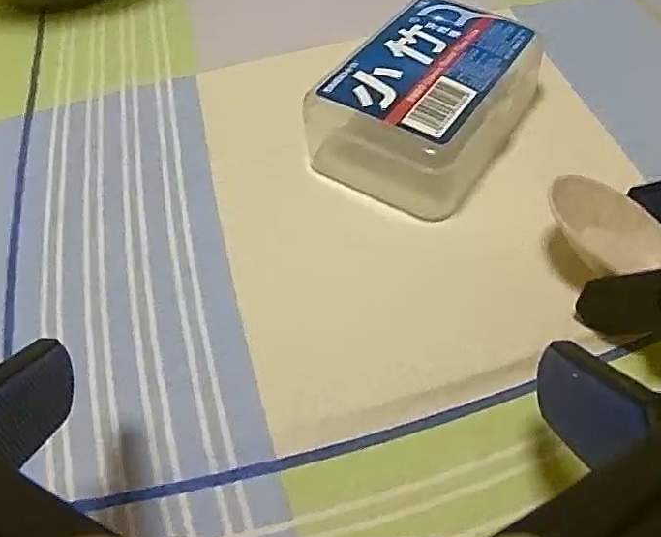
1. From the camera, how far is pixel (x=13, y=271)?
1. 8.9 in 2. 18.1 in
1
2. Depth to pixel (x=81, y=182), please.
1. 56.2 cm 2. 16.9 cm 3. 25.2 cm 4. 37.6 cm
3
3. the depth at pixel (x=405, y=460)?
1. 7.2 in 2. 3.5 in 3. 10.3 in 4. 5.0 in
1
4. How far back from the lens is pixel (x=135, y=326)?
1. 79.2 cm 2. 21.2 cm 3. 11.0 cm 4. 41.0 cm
2
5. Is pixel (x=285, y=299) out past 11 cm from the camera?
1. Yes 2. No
1
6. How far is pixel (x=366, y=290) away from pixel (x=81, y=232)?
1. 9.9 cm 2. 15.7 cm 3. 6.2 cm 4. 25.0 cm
1
